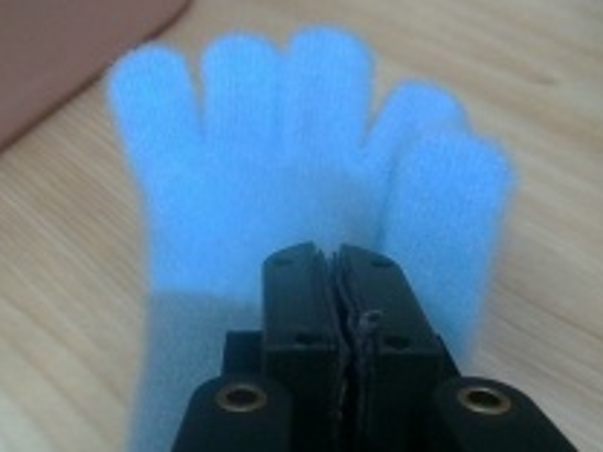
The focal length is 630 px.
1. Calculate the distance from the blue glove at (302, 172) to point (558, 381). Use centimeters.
7.9 centimetres.
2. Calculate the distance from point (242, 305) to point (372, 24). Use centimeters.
14.8 centimetres.
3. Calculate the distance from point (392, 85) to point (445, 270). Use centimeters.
11.3 centimetres.
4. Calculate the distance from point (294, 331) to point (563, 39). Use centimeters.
17.8 centimetres.
